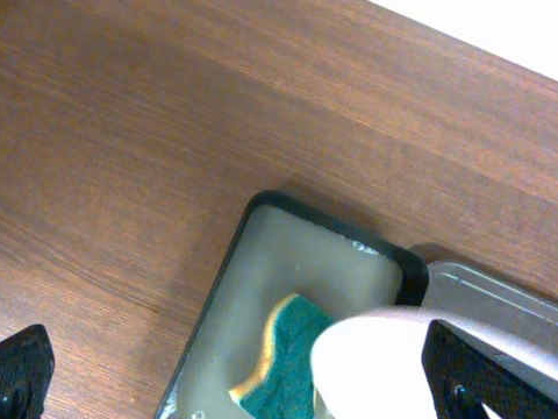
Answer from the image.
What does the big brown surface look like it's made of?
Wood, or a wood-look laminate.

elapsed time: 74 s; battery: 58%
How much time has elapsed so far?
74 seconds have elapsed.

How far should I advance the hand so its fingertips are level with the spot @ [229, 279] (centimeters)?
23.8 cm

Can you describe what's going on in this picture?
A camera looks down at a brown wood-grain surface with a dark-rimmed grey tray near the bottom. A dark green piece with a tan edge lies in the tray, beside a smooth white object that reaches off to the right. Dark gripper tips show at the lower edges, and a bright white area fills the top right corner.

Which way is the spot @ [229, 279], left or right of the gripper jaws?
Left

